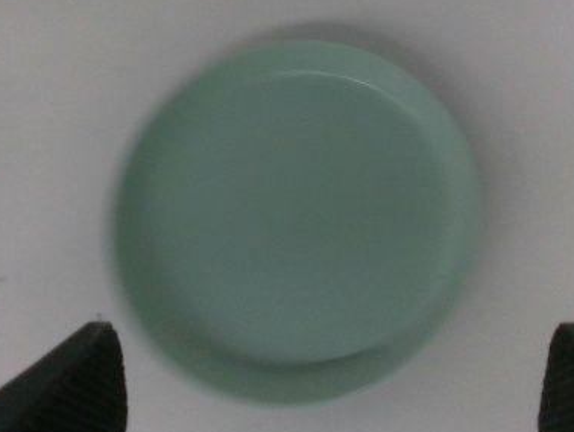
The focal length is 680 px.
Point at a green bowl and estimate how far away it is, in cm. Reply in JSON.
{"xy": [301, 200], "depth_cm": 36.5}
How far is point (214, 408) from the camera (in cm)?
33.9
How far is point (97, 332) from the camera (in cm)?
11.2
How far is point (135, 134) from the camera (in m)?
0.388
